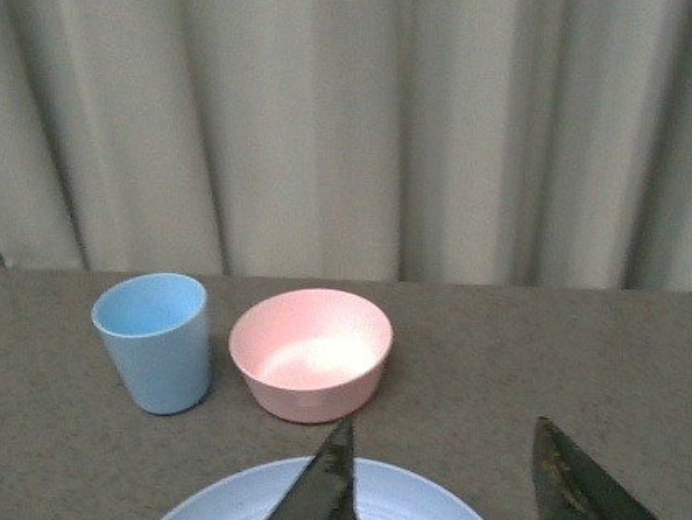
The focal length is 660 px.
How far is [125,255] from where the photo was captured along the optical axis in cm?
64.3

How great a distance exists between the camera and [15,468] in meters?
0.45

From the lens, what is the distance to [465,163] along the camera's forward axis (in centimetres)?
57.6

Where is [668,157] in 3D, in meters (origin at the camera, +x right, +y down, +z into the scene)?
(0.293, -0.093, 0.584)

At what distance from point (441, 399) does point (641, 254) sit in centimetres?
28.5

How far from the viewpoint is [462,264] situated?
0.63m

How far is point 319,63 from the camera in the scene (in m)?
0.52

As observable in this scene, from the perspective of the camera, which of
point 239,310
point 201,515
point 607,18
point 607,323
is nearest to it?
point 201,515

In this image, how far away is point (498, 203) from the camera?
58.8cm

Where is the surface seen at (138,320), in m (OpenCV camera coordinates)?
(-0.156, 0.046, 0.499)

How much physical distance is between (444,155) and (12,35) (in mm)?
372

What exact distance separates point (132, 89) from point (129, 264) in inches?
7.17

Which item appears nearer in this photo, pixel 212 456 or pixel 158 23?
pixel 212 456

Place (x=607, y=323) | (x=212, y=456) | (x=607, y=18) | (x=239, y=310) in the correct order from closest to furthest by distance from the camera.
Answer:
(x=212, y=456) → (x=607, y=18) → (x=607, y=323) → (x=239, y=310)

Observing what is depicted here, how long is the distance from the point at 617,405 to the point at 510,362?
0.291 ft

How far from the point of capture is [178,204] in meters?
0.61

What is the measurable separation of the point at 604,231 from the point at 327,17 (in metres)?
0.31

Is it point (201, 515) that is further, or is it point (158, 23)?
point (158, 23)

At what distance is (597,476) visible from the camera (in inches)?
3.22

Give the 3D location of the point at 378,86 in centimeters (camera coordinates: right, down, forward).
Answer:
(2.7, -14.2, 54.3)

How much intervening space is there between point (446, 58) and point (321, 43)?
0.345 ft

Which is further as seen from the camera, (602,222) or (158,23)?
(602,222)

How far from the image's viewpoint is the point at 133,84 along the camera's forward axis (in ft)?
1.77
